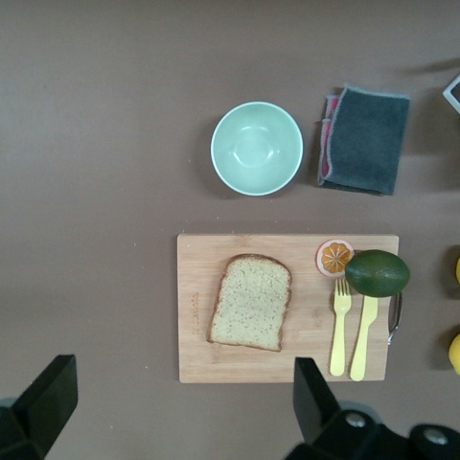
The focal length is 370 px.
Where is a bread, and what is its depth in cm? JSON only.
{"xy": [254, 294], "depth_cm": 54.8}
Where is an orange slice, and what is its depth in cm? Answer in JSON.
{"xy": [335, 253], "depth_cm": 55.1}
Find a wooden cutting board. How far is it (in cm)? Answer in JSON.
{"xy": [203, 254], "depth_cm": 55.1}
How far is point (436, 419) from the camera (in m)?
0.62
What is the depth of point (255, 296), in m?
0.55
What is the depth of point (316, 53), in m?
0.52
